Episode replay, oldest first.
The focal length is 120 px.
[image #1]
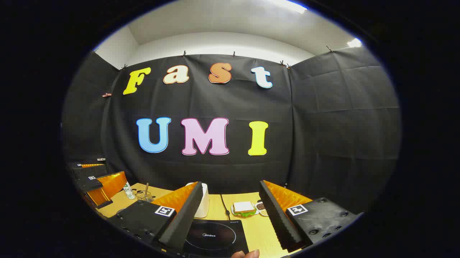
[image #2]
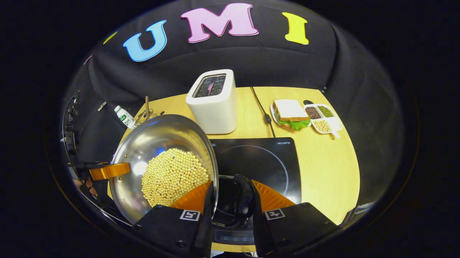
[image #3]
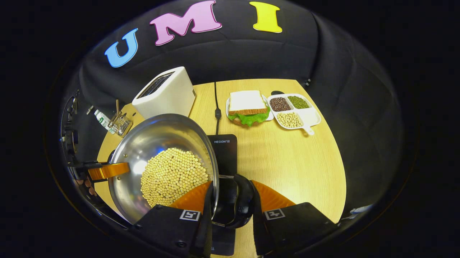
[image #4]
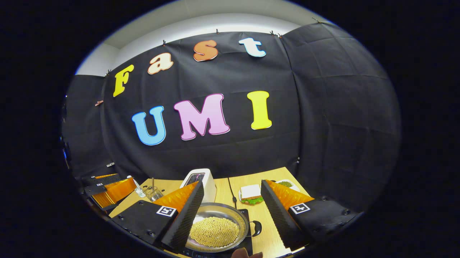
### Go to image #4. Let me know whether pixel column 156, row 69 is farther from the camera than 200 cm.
nope

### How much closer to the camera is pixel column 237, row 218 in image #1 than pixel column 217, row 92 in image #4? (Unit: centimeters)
36.7

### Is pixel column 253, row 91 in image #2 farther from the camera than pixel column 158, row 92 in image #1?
nope

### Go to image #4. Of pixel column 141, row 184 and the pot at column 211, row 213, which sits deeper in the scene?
pixel column 141, row 184

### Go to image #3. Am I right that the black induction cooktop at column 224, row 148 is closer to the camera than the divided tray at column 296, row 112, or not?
yep

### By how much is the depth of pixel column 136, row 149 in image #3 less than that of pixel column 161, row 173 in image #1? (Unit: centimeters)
61.7

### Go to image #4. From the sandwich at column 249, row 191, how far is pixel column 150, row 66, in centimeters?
131.6

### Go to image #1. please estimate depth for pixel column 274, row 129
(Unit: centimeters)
98.3

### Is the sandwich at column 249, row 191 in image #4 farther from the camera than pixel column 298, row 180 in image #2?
yep

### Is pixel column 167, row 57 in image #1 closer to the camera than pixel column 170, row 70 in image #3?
nope

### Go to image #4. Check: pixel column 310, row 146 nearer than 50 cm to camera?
nope

